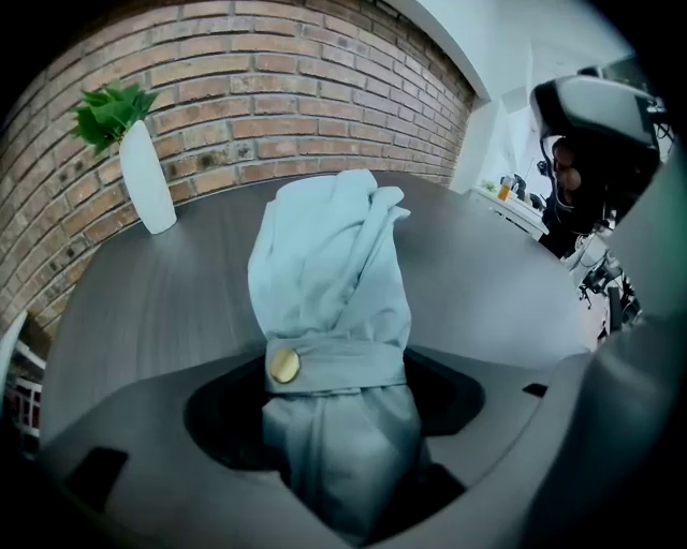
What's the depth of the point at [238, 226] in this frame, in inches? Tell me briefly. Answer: Roughly 8.8 inches from the viewpoint.
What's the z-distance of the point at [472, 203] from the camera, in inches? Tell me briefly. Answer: Maybe 20.1 inches.
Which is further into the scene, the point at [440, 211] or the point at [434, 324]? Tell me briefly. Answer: I think the point at [440, 211].
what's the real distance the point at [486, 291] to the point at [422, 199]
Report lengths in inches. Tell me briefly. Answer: It comes to 12.7 inches.
